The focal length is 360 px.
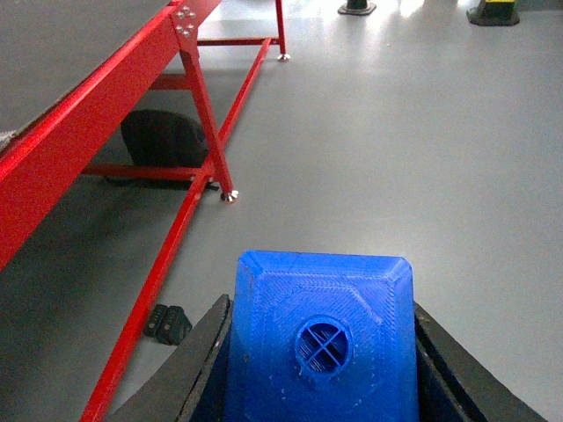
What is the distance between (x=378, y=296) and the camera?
7.8cm

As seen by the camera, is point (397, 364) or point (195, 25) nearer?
point (397, 364)

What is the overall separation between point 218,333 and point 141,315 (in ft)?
3.730

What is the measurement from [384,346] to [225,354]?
3.4 cm

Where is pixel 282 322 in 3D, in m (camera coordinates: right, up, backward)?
(-0.001, -0.023, -0.078)

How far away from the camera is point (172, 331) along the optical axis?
1087 millimetres

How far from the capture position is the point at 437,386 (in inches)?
2.76

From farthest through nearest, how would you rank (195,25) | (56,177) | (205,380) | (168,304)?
(168,304)
(195,25)
(56,177)
(205,380)

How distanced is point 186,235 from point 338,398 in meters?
1.485

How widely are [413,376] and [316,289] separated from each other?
27mm

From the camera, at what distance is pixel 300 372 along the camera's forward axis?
7.4cm

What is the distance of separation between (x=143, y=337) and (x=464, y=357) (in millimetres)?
1303

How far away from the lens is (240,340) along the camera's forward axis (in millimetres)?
79

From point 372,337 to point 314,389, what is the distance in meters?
0.016

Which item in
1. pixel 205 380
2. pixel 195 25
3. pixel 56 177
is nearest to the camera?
pixel 205 380

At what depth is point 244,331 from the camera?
7.9cm

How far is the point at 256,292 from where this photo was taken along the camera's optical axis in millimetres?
80

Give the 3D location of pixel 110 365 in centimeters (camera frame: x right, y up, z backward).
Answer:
(-49.9, -41.1, -98.8)

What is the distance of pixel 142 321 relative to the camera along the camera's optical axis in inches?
43.05

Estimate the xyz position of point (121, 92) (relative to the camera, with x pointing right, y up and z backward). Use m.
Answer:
(-0.372, 0.281, -0.788)

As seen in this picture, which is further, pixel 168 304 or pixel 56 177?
pixel 168 304

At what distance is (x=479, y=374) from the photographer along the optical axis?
0.223 feet

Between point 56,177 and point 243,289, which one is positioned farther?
point 56,177
